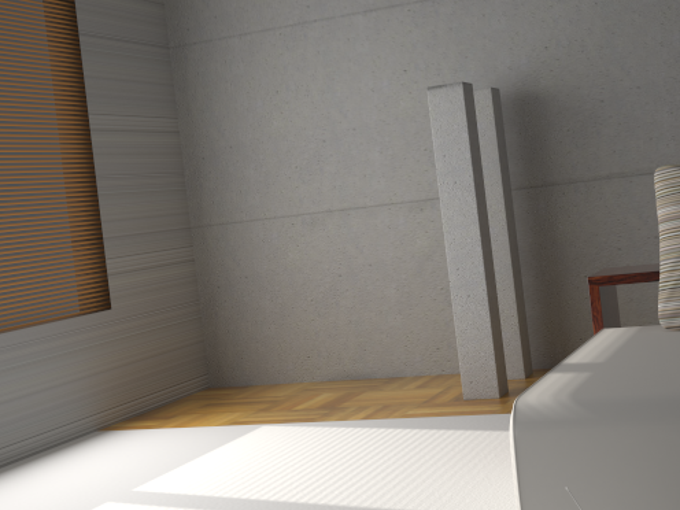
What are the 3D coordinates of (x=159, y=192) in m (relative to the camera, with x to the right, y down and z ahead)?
(-1.17, -0.41, 7.81)

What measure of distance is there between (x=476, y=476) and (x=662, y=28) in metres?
3.32

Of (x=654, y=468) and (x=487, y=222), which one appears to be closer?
(x=654, y=468)

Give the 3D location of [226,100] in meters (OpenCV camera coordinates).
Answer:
(-0.75, -1.02, 7.98)

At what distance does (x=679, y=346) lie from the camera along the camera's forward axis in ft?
13.2

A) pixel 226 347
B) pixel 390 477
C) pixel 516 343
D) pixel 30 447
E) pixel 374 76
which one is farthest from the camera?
pixel 226 347

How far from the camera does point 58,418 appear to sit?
21.6 feet

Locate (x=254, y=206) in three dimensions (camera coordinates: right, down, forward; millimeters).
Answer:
(-566, -322, 7965)

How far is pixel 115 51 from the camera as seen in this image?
24.5 feet

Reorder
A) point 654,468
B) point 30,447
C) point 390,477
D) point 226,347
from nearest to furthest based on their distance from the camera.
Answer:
point 654,468, point 390,477, point 30,447, point 226,347

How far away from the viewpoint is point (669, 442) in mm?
3165

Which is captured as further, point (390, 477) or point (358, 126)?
point (358, 126)

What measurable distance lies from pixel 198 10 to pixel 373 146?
1.54m

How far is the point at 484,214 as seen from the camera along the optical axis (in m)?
6.56

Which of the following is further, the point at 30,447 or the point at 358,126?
the point at 358,126

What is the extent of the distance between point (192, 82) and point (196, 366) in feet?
6.22

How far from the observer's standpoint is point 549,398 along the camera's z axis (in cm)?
335

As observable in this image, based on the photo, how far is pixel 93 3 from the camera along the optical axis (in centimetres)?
729

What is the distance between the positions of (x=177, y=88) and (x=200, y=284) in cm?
133

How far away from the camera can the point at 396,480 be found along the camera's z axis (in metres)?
4.85

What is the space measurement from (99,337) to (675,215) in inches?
145

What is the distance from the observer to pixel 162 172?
787cm

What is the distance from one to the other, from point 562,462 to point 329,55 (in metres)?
4.82
